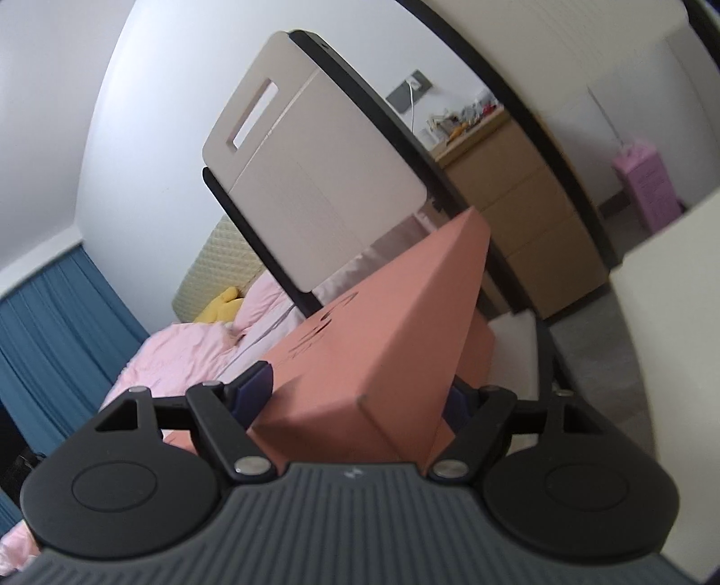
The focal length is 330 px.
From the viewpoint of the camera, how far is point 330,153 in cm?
42.9

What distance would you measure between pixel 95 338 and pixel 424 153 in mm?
3110

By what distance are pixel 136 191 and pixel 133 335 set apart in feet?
4.550

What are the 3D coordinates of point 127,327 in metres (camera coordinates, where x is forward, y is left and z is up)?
(2.574, 2.054, -0.341)

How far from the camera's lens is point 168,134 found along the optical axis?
156.2 centimetres

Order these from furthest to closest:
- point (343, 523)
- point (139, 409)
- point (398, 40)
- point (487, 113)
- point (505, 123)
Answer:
point (398, 40) → point (487, 113) → point (505, 123) → point (139, 409) → point (343, 523)

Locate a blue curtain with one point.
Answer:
(54, 324)

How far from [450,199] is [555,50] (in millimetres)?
225

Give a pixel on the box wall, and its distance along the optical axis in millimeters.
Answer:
(479,356), 346 millimeters

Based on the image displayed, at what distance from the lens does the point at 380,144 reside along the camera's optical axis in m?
0.389

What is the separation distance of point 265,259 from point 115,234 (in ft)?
8.056

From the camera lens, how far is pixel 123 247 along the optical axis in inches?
88.89

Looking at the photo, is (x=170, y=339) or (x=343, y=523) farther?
(x=170, y=339)

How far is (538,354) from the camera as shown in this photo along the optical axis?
0.327m

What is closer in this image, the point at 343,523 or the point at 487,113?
the point at 343,523

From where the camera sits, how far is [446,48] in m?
0.927

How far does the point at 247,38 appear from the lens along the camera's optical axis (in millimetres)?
1140

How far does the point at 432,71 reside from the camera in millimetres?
991

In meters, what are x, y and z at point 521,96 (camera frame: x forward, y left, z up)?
(0.279, -0.181, 0.206)

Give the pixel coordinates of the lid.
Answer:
(383, 351)
